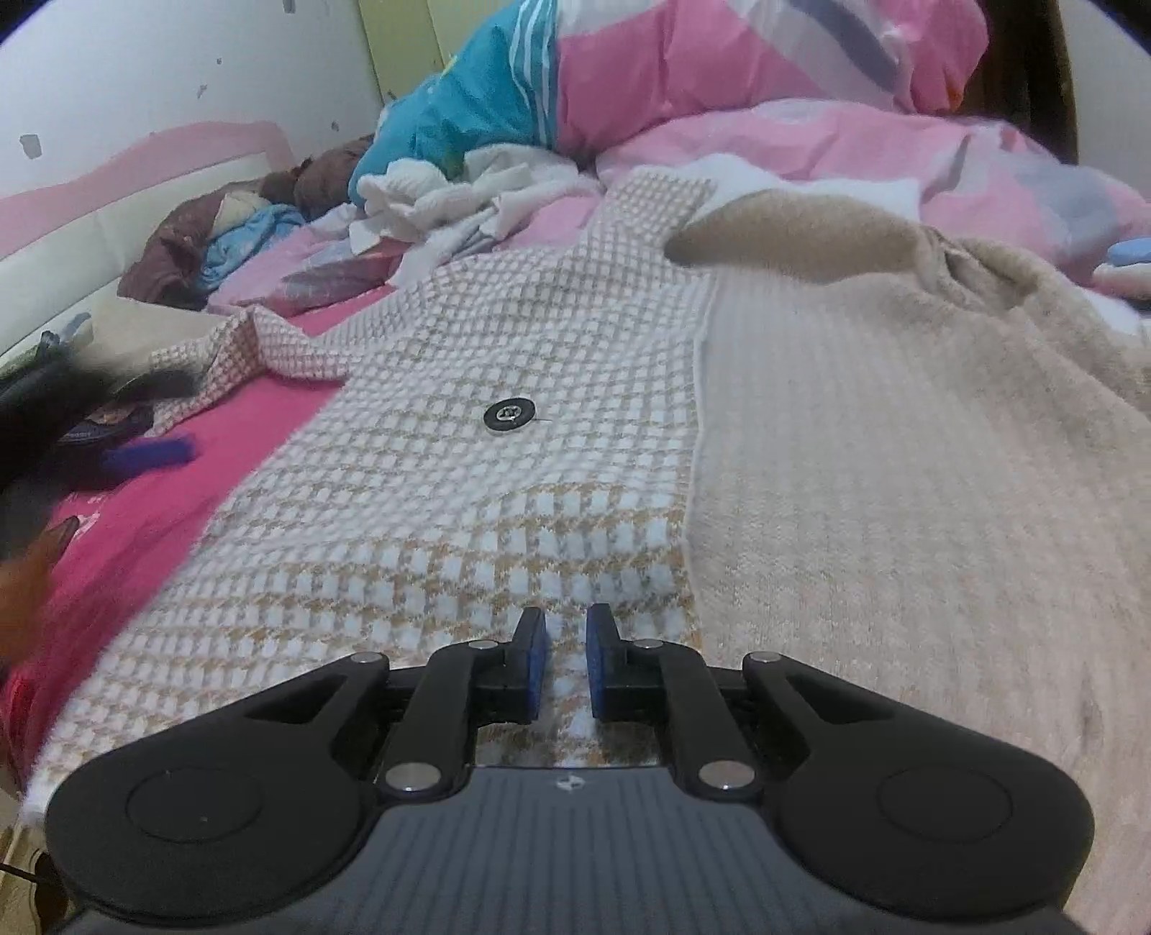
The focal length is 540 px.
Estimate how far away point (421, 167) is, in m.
0.59
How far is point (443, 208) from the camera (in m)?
0.59
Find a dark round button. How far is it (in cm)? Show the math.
Pixel: (509, 416)
Endpoints: (484, 421), (535, 407)
Apparent size = √((535 - 484)² + (421 - 407)²) = 53 px
True size ≈ 2.8 cm
Distance = focal length · true size / apparent size = 540 · 2.8 / 53 = 28.5 cm
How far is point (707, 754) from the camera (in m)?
0.06
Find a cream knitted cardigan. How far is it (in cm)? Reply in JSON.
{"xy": [504, 518], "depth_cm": 19.3}
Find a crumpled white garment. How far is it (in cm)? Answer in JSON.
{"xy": [447, 195], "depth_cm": 58.0}
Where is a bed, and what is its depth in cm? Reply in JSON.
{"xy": [180, 504], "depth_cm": 30.1}
